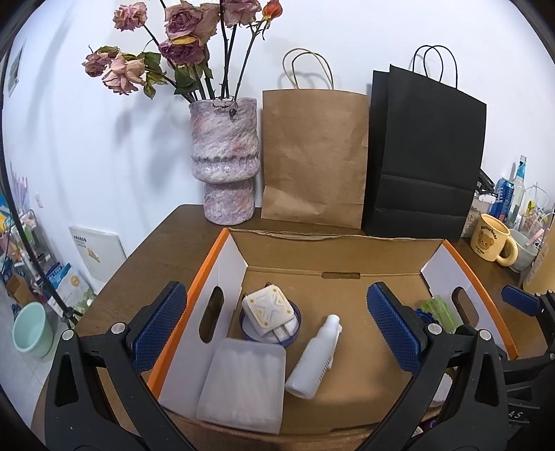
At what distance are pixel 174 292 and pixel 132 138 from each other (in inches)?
21.84

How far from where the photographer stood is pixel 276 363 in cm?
15.2

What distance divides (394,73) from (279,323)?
0.397 metres

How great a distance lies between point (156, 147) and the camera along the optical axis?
0.460m

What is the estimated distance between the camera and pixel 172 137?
0.445 metres

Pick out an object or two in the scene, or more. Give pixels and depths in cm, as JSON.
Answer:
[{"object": "black paper bag", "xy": [427, 156], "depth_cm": 30.2}, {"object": "green bottle", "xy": [441, 311], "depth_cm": 18.5}, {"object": "white spray bottle", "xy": [314, 357], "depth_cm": 16.0}, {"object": "brown paper bag", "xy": [314, 156], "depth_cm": 37.6}, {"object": "open cardboard box", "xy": [347, 250], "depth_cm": 27.3}, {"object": "frosted plastic case", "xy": [243, 382], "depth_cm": 13.5}]

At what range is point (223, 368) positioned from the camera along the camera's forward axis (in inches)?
5.67

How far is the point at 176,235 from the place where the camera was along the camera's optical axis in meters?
0.379

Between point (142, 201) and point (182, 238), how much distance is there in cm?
29.0

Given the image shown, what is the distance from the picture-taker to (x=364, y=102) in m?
0.328

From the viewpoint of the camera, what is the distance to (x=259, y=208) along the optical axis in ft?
1.549

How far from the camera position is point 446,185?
316 millimetres

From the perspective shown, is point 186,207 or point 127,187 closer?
point 186,207

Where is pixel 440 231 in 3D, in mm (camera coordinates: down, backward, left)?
(26, -357, -351)

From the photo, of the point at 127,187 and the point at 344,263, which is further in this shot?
the point at 127,187

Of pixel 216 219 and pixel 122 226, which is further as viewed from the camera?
pixel 122 226

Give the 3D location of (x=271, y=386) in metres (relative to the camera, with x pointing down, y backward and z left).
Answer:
(0.134, -0.134, 0.004)

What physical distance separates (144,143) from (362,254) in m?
0.554
